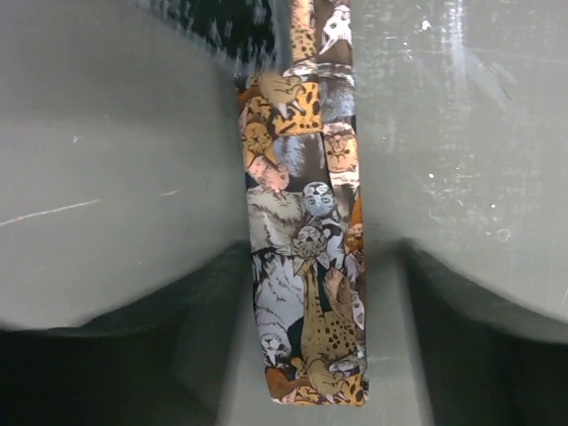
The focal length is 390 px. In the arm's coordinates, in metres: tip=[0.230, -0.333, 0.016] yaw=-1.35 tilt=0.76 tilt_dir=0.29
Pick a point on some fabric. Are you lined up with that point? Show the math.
Fabric: pixel (297, 119)
Spot straight below the gripper: (323, 248)
Error right in the picture ≈ -0.008 m
Error up in the picture ≈ 0.048 m
Picture right, in the arm's axes = (cos(yaw), sin(yaw)) = (cos(-1.35), sin(-1.35)) = (0.219, -0.976)
Picture up, in the arm's axes = (-sin(yaw), cos(yaw)) = (0.976, 0.219)
Move = error right × picture right + error up × picture up = -0.008 × (0.219, -0.976) + 0.048 × (0.976, 0.219) = (0.045, 0.018) m
Goal = tip + move = (0.230, -0.333) + (0.045, 0.018) = (0.275, -0.315) m
Length of the move = √(0.045² + 0.018²) = 0.048 m
Lined up (within 0.02 m)? 0.048 ≥ 0.02, so no
